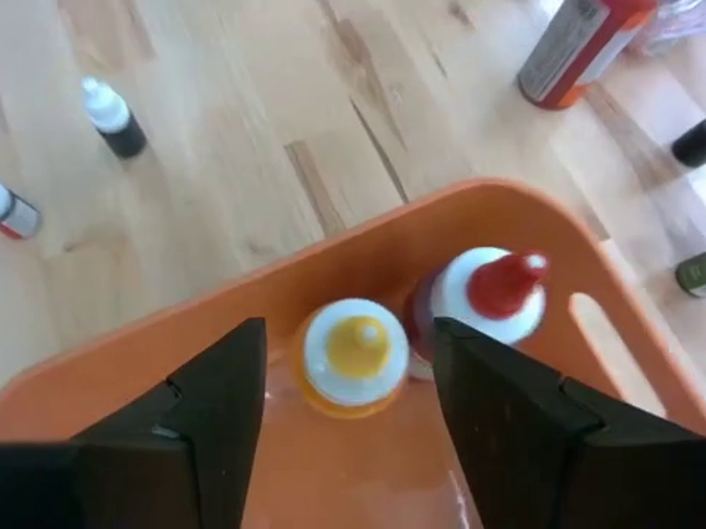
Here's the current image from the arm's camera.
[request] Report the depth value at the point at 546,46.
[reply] 9.5 in
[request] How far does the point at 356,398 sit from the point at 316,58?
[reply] 8.2 in
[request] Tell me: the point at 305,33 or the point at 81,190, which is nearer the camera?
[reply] the point at 81,190
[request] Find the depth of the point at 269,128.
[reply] 9.9 in
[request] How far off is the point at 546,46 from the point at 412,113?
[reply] 2.8 in
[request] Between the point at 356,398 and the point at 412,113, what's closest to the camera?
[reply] the point at 356,398
